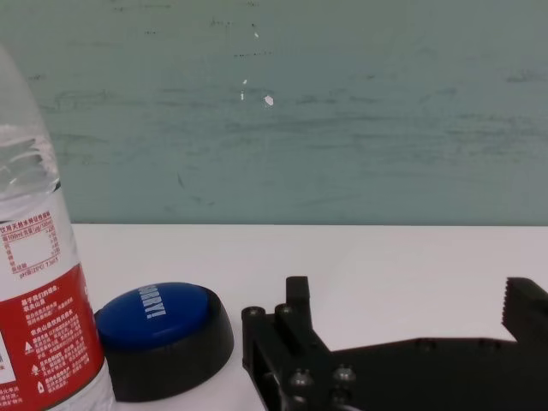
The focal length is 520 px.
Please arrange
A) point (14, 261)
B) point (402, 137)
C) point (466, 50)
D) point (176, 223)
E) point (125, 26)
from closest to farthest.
point (14, 261) < point (466, 50) < point (402, 137) < point (125, 26) < point (176, 223)

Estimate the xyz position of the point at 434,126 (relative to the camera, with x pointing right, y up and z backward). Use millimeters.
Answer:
(132, 75, -451)

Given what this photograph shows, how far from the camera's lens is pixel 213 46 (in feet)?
1.568

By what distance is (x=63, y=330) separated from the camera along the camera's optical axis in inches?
8.79

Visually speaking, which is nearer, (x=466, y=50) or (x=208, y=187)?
(x=466, y=50)

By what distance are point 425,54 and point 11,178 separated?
0.343 m

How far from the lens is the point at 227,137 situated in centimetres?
50.5

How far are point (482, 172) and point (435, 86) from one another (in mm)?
86

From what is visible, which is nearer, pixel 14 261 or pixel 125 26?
pixel 14 261

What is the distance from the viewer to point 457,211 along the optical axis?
0.474 meters

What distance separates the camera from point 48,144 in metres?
0.221

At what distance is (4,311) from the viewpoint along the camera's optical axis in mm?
206

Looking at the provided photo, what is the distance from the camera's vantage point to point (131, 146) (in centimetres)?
53.8

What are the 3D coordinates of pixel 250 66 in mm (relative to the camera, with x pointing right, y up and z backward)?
(-29, 134, -475)

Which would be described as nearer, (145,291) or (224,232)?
(145,291)

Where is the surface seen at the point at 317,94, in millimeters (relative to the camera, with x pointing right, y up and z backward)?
(32, 106, -467)

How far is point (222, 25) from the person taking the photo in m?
0.469

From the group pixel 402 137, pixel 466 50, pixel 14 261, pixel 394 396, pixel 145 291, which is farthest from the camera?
pixel 402 137

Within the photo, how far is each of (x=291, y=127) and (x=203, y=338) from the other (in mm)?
253

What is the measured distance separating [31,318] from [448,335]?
22.8cm

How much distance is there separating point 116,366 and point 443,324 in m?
0.195

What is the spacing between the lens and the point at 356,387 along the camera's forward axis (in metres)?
0.107

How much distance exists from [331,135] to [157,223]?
8.57 inches
